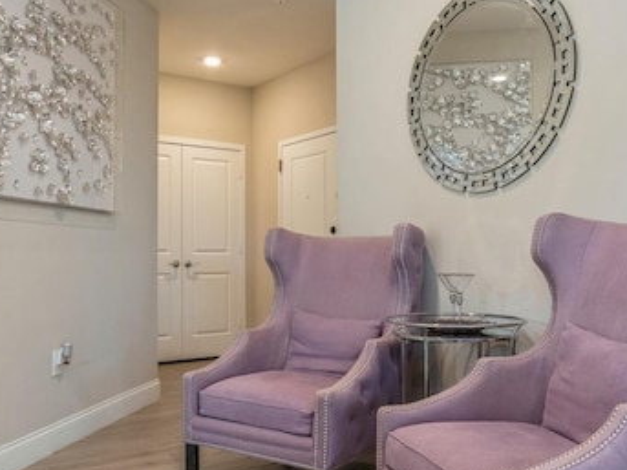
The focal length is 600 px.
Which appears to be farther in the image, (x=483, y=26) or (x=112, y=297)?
(x=112, y=297)

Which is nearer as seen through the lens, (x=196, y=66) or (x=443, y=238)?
(x=443, y=238)

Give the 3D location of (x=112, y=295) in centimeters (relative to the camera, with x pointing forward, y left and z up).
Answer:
(363, 122, -37)

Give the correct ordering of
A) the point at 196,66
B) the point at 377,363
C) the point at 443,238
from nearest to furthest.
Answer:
the point at 377,363 < the point at 443,238 < the point at 196,66

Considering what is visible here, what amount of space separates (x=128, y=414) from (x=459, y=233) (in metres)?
2.35

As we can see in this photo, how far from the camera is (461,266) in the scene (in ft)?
9.02

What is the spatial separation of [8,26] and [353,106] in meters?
1.73

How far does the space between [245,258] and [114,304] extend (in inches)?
98.2

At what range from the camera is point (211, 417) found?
2477 millimetres

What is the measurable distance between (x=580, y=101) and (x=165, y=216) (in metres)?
4.15

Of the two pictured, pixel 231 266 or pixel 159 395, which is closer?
pixel 159 395

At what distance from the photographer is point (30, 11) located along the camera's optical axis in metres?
2.87

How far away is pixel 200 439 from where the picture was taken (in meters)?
2.49

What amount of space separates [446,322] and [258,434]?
87 cm

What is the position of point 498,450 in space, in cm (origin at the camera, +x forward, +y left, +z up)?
(154, -49, -57)

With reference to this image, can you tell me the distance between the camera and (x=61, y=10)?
3114 millimetres

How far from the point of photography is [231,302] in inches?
234

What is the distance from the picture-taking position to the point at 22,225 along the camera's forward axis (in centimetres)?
285

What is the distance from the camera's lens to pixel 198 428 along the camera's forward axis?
2.49 metres

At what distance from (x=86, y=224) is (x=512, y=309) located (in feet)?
7.61

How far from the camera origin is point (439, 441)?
1.63 metres

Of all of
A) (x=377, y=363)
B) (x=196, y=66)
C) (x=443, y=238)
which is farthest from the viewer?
(x=196, y=66)

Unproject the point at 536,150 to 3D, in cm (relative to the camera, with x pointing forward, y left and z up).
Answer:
(240, -89, 33)
